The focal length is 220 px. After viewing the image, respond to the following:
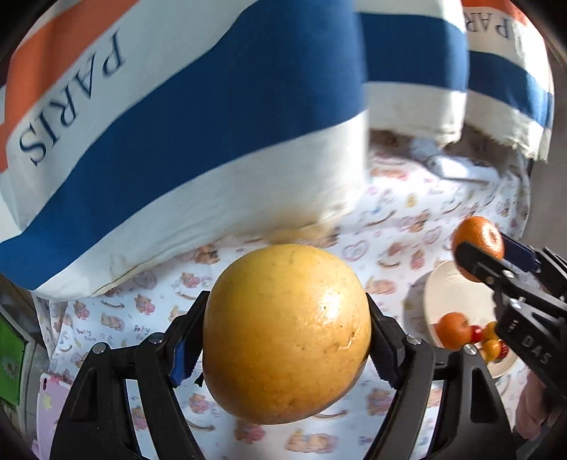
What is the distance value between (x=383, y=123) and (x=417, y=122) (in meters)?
0.03

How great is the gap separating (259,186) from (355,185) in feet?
0.15

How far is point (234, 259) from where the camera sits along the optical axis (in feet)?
0.76

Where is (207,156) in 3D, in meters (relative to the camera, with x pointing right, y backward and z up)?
(-0.042, -0.110, 0.045)

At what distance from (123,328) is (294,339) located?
313 mm

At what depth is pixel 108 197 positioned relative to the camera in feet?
0.38

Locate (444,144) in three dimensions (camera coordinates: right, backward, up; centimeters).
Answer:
(13.1, -12.8, 7.4)

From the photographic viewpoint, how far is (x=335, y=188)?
9.1cm

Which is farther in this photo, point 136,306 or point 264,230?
point 136,306

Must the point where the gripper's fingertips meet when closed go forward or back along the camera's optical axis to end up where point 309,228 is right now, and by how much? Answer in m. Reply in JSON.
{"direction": "back", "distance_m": 0.031}

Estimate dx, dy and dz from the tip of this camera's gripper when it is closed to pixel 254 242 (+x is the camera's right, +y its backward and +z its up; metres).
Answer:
(-0.028, -0.091, 0.029)

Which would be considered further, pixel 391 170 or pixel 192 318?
pixel 391 170

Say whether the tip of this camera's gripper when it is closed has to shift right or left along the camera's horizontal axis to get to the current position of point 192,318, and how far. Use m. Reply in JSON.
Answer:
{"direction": "left", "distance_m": 0.038}

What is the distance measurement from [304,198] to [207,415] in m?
0.23

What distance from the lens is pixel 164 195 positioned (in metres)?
0.12

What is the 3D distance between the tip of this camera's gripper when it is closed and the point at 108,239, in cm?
14.0

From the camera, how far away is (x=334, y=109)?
0.07 m

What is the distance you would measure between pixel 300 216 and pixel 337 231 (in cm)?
14.3

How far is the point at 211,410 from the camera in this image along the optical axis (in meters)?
0.16

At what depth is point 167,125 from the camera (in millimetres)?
99

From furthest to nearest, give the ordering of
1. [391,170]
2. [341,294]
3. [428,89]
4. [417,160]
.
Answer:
[417,160] > [391,170] > [428,89] > [341,294]

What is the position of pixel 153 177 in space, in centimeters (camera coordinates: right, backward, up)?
(-8.1, -11.6, 3.7)

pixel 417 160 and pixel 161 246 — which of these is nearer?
pixel 161 246

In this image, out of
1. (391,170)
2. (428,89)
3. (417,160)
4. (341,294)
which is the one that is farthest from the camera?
(417,160)

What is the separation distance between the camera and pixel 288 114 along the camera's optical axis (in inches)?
2.89

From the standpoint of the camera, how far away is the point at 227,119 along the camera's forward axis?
9.2 cm
